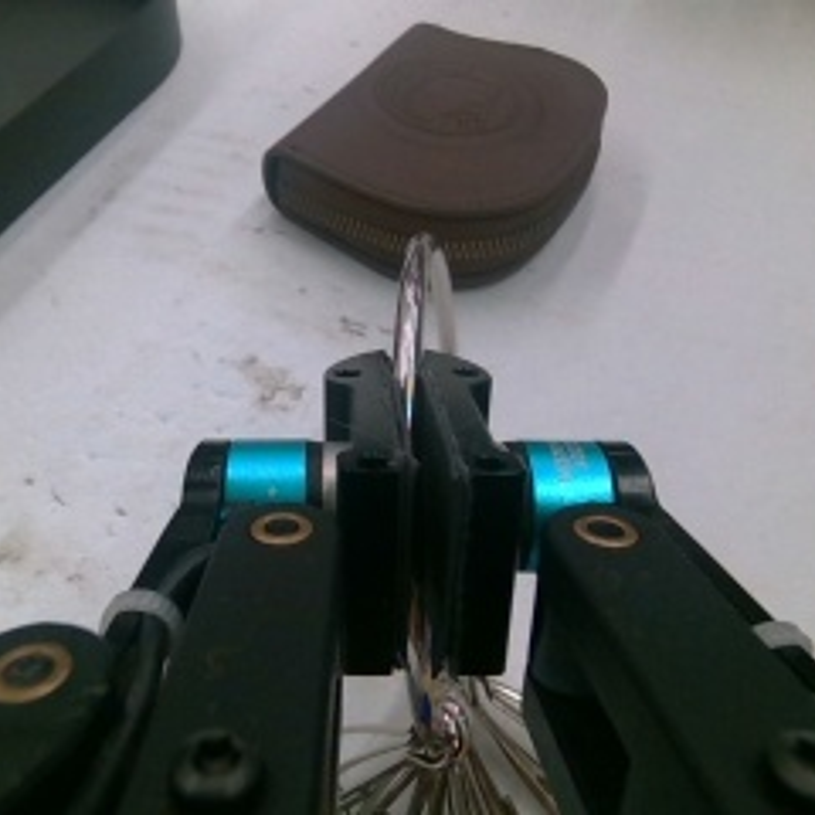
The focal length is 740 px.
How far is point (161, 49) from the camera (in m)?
0.28
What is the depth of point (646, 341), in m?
0.21
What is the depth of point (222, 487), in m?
0.09
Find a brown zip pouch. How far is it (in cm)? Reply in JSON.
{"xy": [449, 147], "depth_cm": 22.0}
